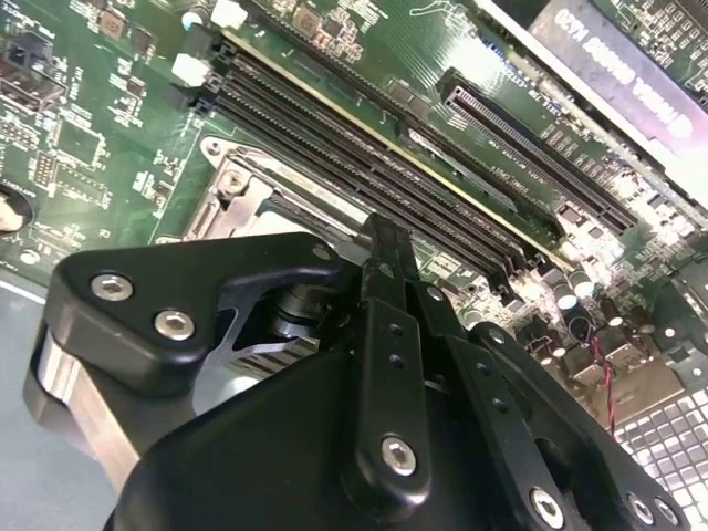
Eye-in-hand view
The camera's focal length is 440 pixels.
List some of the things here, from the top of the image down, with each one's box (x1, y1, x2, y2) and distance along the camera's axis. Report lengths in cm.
black expansion slot: [239, 0, 565, 240], 14.7 cm
green circuit board: [0, 0, 695, 324], 17.6 cm
green circuit board: [596, 0, 708, 106], 13.5 cm
black expansion slot: [198, 49, 529, 303], 16.0 cm
white plastic connector: [171, 53, 211, 87], 13.4 cm
black RAM slot: [229, 71, 520, 262], 16.3 cm
black expansion slot: [441, 72, 637, 235], 14.4 cm
red wire: [591, 336, 616, 439], 20.5 cm
perforated metal grille: [617, 388, 708, 531], 17.9 cm

